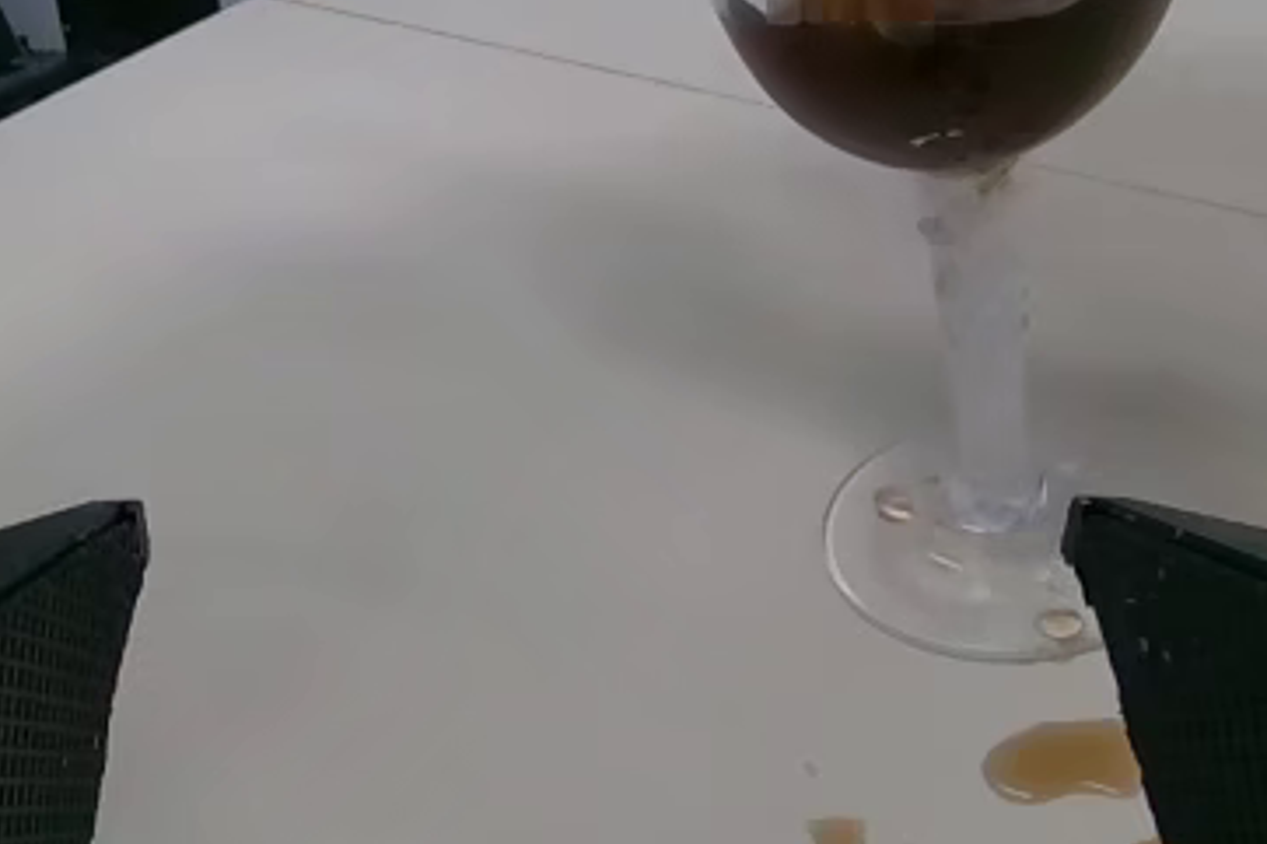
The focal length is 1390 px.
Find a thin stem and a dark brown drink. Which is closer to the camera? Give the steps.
Thin stem: pixel (995, 485), depth ≈ 25.3 cm
Dark brown drink: pixel (950, 96), depth ≈ 18.5 cm
Compare the depths: 18.5 < 25.3
Closer to the camera: dark brown drink
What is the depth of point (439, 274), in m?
0.41
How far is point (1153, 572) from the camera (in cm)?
9.2
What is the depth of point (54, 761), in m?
0.08
